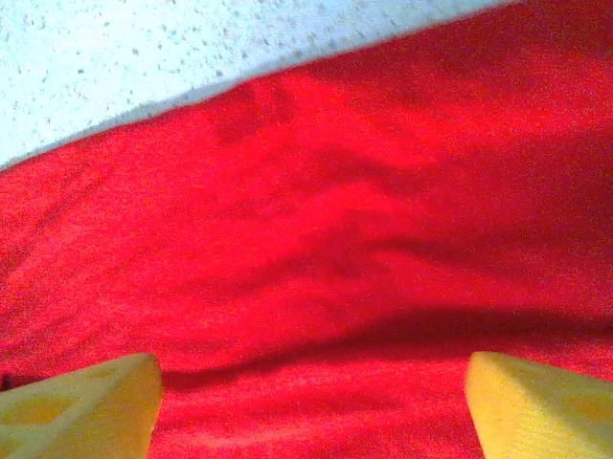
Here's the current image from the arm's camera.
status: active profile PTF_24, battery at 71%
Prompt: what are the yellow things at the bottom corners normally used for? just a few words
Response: gripping and picking things up

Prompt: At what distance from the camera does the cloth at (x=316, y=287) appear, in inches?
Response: 6.7 inches.

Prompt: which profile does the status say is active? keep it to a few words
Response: profile PTF_24

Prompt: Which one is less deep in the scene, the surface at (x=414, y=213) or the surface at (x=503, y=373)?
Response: The surface at (x=503, y=373).

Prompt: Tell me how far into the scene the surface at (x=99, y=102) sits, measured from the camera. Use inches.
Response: 8.1 inches.

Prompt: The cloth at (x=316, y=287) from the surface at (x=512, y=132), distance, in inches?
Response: 3.9 inches.

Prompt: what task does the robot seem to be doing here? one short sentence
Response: it seems to be handling a piece of red fabric with its gripper.

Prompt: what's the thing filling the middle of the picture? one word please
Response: cloth

